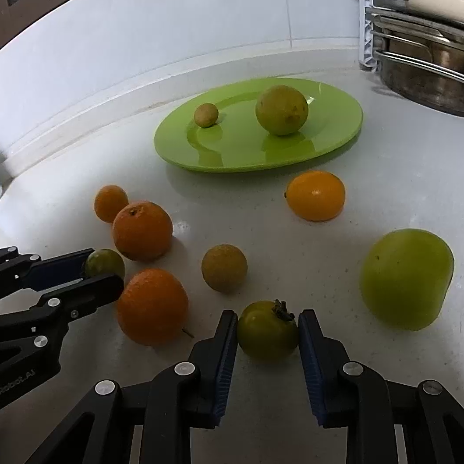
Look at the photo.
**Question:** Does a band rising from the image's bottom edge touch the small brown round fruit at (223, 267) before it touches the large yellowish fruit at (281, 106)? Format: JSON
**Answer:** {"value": "yes"}

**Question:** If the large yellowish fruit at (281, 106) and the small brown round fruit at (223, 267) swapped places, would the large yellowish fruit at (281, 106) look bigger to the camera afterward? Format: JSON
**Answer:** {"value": "yes"}

